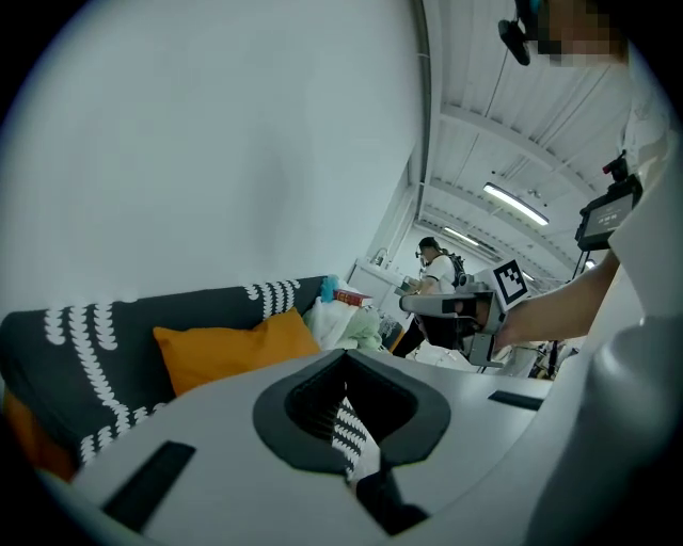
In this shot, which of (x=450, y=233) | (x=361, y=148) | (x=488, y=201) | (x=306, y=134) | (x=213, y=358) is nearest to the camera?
(x=213, y=358)

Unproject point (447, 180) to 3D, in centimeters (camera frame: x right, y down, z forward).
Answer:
(201.2, -178.9, 256.2)

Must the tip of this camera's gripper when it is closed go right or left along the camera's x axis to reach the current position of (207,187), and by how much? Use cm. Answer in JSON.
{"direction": "left", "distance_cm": 34.9}

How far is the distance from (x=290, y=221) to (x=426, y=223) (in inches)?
190.29

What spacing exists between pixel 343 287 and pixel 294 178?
0.790 metres

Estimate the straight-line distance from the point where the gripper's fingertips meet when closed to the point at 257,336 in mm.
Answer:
451

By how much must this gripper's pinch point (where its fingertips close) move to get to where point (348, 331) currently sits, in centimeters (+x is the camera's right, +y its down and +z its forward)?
(1.6, 25.4, 70.6)

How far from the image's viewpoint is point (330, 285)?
97.6cm

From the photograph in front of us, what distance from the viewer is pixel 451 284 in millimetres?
1361

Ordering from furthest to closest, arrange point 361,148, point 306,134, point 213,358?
point 361,148
point 306,134
point 213,358

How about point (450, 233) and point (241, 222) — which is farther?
point (450, 233)

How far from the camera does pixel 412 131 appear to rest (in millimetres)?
1296

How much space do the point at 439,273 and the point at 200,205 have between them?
1610mm

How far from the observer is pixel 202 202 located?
0.311 meters

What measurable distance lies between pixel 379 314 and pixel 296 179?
3.227 feet

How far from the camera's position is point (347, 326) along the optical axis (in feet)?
2.680

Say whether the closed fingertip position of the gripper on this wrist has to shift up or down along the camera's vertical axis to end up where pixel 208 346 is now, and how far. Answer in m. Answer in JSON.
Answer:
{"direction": "down", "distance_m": 0.130}

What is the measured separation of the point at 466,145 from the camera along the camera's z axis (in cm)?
150.7

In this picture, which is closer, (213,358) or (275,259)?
(213,358)

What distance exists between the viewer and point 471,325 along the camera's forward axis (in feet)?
0.653

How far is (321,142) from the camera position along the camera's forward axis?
53.7 centimetres

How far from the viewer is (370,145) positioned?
837mm

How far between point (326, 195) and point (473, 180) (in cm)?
296.6

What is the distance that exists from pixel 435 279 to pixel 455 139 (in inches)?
77.50

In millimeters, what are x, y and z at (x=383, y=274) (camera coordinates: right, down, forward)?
(381, 19, 1516)

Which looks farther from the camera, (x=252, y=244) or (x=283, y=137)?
(x=252, y=244)

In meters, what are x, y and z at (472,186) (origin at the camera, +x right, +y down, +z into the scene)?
(2.342, -1.586, 2.272)
